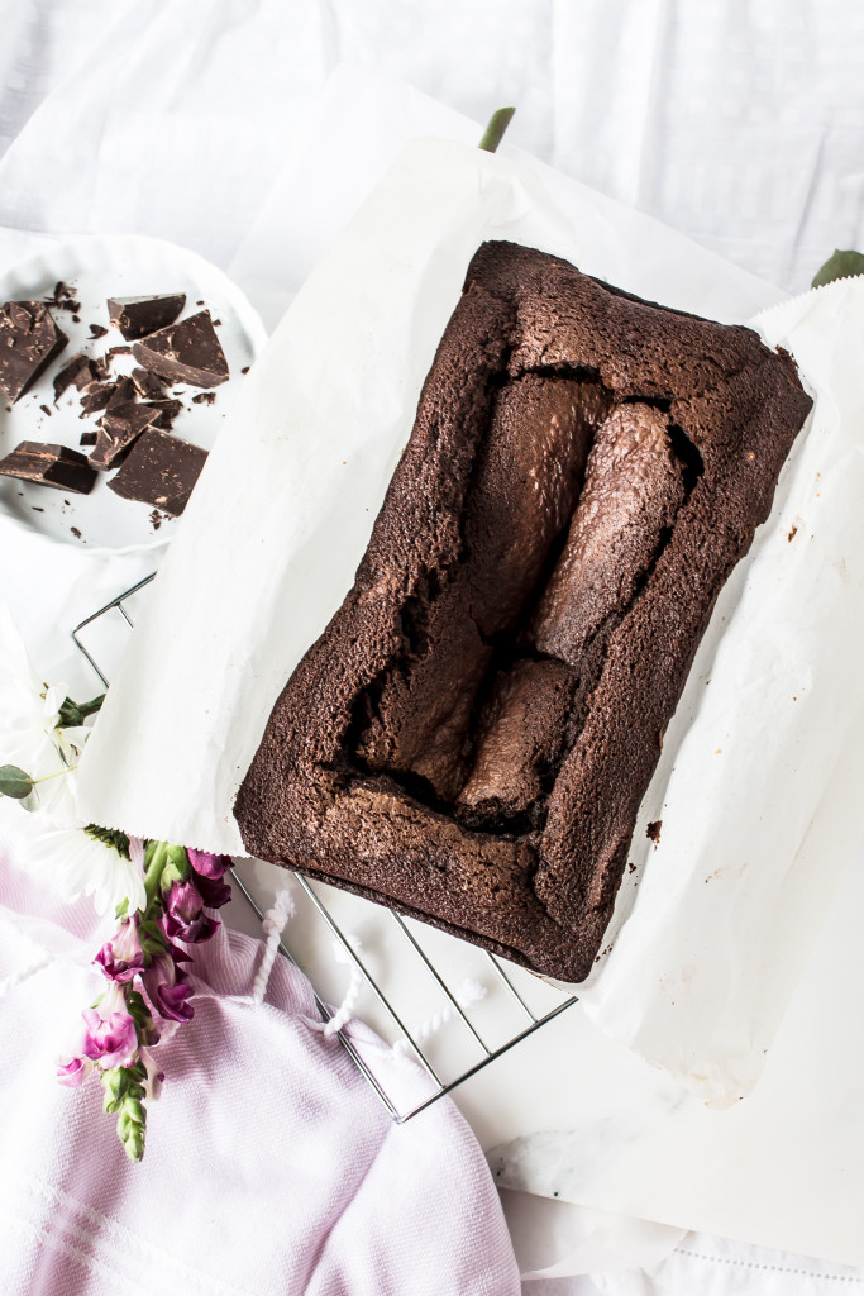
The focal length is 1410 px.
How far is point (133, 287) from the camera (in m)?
0.561
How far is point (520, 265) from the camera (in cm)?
42.5
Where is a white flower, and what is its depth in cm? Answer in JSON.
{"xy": [87, 867], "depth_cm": 45.3}
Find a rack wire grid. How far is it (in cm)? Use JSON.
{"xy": [394, 958], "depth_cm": 53.4}
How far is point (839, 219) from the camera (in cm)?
55.8
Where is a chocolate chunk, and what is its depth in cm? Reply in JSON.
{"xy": [160, 472], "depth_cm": 52.9}
